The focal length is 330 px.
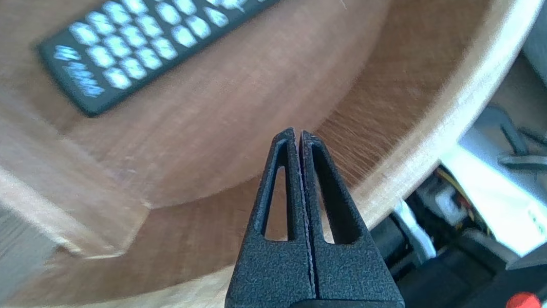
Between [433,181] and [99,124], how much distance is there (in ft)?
1.953

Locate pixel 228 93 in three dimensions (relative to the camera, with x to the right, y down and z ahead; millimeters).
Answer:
(-31, -41, 224)

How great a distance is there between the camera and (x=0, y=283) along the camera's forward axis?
2.243 ft

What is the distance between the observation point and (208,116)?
224mm

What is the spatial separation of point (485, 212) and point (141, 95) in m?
0.625

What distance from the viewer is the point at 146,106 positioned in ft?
0.710

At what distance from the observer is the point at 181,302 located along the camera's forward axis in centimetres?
14.2

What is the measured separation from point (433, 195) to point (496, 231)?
4.76 inches

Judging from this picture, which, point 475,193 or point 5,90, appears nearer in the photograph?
point 5,90

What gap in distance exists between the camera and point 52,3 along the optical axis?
196 mm

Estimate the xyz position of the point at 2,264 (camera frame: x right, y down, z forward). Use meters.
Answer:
(-0.562, 0.229, 0.676)

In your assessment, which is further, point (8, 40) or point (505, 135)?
point (505, 135)

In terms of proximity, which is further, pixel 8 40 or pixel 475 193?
pixel 475 193

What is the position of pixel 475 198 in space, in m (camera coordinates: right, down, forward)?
(0.360, 0.079, 0.597)

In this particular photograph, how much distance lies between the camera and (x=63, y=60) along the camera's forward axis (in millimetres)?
194

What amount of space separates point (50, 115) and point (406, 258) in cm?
57.6

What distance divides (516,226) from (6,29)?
0.760 m

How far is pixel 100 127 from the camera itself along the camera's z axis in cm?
20.8

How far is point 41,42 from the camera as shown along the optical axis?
0.195 m

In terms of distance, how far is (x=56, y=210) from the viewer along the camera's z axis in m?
0.165

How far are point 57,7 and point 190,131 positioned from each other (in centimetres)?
10.8
